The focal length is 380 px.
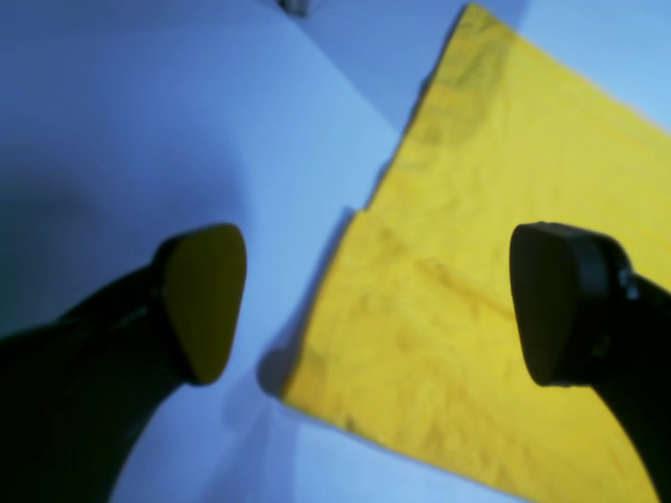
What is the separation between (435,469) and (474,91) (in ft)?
1.02

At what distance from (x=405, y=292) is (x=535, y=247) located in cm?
16.9

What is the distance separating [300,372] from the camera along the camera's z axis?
0.22 m

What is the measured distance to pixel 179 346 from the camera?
0.07 metres

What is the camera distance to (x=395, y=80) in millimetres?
331

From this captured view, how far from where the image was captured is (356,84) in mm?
322

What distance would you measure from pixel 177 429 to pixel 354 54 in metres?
0.31

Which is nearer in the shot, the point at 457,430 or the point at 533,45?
the point at 457,430

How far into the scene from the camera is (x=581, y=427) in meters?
0.22

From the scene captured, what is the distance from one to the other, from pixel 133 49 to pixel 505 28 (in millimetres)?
352

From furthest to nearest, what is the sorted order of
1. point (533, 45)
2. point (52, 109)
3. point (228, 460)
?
point (533, 45)
point (52, 109)
point (228, 460)

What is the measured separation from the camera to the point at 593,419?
0.23 metres

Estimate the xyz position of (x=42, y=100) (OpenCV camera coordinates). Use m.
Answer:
(-0.192, -0.100, 0.277)

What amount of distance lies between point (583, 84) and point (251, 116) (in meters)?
0.34

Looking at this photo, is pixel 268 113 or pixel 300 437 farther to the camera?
pixel 268 113

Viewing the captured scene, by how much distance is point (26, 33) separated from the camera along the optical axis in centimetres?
30.0

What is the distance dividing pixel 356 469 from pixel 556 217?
243 mm

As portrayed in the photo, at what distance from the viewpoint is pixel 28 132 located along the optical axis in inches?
10.43

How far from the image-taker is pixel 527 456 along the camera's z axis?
213 mm

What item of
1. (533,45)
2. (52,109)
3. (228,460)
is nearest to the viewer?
(228,460)

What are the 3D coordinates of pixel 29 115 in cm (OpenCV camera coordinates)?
(-19.5, -8.8, 27.0)

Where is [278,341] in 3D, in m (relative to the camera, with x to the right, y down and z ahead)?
(-0.032, 0.052, 0.226)
